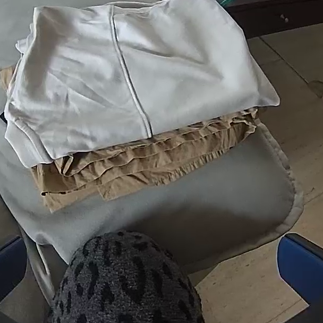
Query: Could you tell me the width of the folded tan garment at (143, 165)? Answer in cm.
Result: Probably around 4.7 cm.
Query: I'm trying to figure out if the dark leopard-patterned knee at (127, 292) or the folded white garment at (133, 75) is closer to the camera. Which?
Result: I'd say the dark leopard-patterned knee.
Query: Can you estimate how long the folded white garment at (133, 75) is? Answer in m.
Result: I'd put the folded white garment at (133, 75) at 0.277 m.
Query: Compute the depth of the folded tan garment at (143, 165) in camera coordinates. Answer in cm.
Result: Roughly 38.3 cm.
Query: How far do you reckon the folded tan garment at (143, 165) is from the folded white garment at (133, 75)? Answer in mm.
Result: It's about 98 mm.
